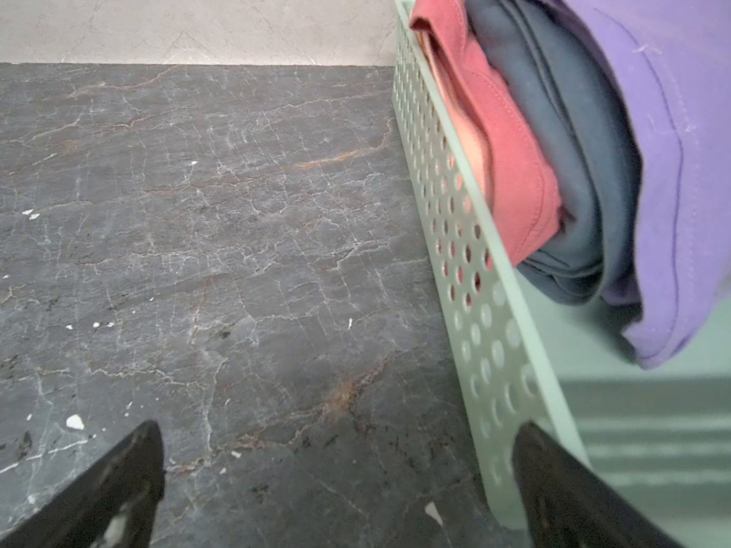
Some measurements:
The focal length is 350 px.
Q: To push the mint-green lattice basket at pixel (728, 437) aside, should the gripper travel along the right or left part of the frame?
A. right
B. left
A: A. right
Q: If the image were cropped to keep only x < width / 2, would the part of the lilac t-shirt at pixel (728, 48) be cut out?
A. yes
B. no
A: A. yes
